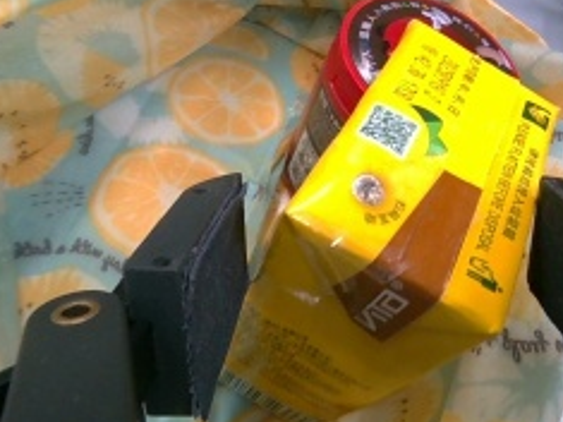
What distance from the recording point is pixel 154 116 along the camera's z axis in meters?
0.22

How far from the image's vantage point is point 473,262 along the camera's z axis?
3.36 inches

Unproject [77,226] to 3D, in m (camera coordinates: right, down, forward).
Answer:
(-0.069, 0.005, 0.187)

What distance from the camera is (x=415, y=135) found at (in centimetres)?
9.5

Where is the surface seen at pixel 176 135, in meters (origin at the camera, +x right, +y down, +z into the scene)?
(-0.042, -0.030, 0.215)

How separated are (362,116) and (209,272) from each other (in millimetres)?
40

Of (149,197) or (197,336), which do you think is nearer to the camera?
(197,336)

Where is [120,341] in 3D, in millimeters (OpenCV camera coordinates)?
(-19, 16, 65)

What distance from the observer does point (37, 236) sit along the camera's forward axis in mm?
183

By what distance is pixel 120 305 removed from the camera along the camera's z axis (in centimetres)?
7.2

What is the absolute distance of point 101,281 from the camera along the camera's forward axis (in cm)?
18.0

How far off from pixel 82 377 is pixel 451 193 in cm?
6.5

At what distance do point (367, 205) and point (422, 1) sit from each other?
0.12 m

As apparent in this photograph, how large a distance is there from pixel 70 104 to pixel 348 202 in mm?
139

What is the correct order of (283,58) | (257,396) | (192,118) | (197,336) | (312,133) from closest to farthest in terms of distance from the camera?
(197,336) → (257,396) → (312,133) → (192,118) → (283,58)

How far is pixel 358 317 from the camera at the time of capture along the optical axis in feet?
0.31

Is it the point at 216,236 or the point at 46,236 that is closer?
the point at 216,236

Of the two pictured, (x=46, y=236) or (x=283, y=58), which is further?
(x=283, y=58)

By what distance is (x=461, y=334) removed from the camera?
0.08 metres

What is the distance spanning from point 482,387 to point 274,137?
0.14m

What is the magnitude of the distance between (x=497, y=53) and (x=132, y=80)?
0.13 m

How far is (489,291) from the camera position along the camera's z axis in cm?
8.3

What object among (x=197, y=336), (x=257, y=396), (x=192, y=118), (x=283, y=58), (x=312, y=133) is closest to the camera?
(x=197, y=336)
